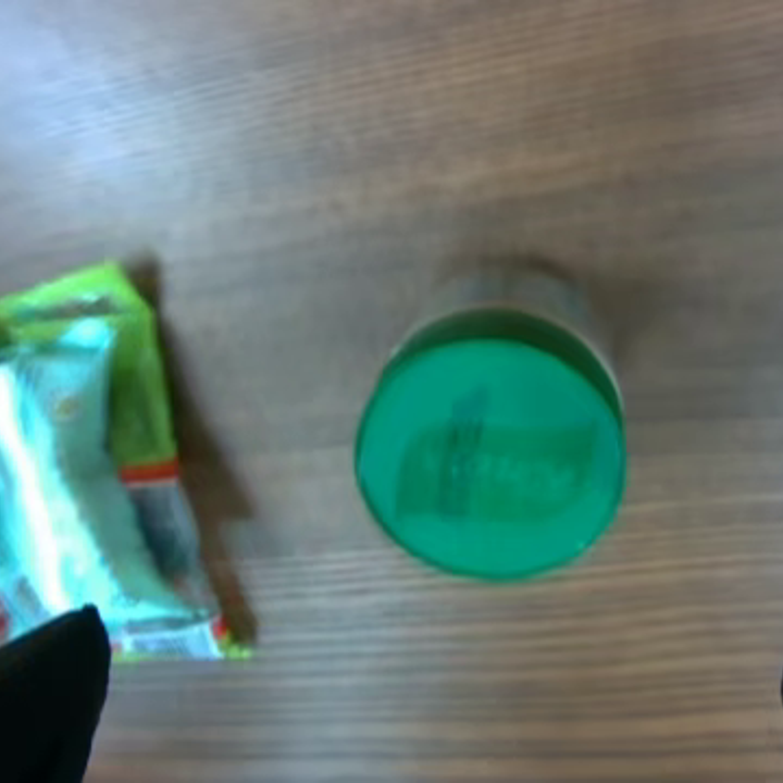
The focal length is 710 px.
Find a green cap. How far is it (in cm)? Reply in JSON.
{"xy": [488, 442], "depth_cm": 16.2}
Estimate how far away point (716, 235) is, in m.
0.220
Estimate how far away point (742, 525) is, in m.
0.256
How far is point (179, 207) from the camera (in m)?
0.242
